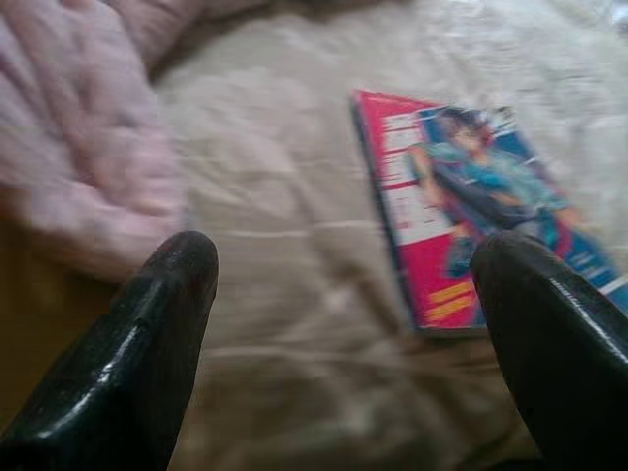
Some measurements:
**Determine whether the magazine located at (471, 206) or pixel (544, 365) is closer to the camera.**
pixel (544, 365)

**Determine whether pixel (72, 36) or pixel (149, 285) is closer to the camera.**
pixel (149, 285)

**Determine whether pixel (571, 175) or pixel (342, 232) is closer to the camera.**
pixel (342, 232)

